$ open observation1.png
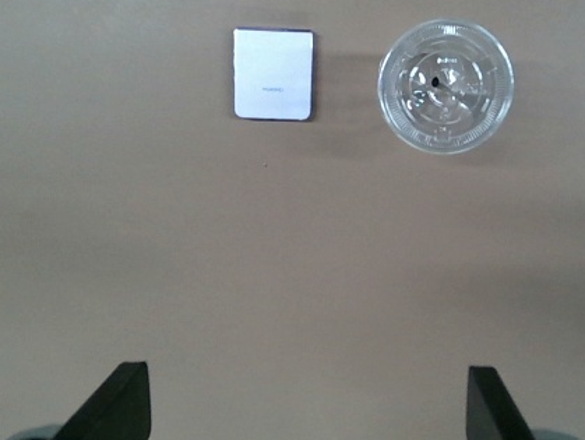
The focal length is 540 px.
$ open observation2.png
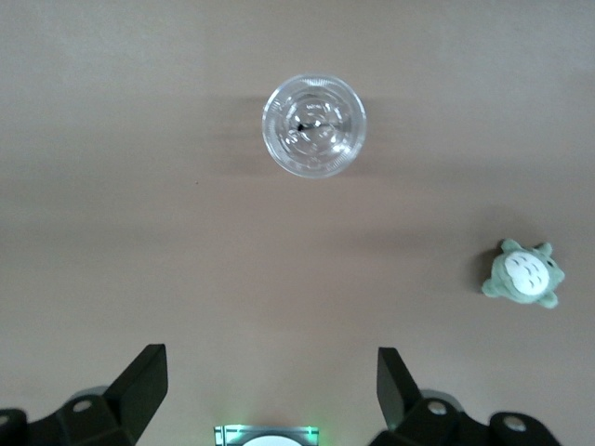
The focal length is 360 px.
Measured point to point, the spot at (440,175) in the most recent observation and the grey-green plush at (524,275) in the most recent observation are 18.1cm apart.
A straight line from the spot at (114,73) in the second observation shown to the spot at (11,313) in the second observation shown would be 42.7cm long.
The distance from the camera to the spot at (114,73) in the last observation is 45.3cm.
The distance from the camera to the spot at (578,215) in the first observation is 52.7cm.
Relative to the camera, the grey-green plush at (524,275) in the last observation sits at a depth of 49.3cm.
